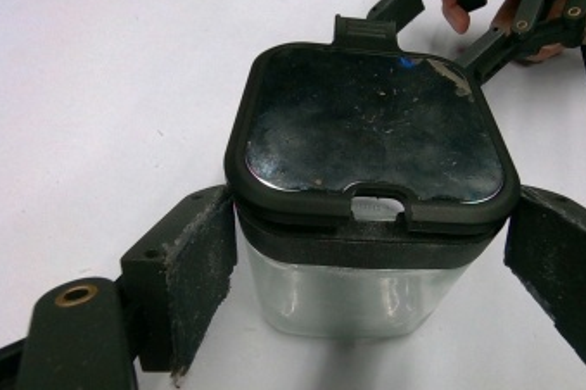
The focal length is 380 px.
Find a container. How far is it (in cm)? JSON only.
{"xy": [372, 178], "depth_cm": 9.5}
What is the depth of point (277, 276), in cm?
11.1
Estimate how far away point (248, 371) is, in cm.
14.2
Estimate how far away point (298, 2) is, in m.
0.320
